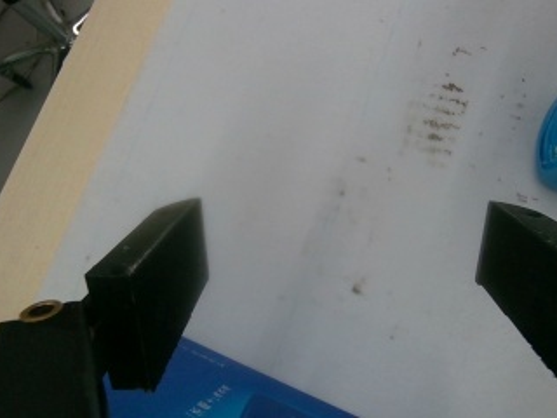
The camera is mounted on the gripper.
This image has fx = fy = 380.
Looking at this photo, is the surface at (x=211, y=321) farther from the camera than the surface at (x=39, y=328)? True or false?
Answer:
true
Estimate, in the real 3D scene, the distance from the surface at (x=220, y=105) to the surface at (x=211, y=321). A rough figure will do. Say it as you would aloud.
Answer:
eighteen centimetres
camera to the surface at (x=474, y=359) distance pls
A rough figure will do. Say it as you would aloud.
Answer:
twenty-six centimetres
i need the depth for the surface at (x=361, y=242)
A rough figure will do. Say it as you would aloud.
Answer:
twenty-nine centimetres
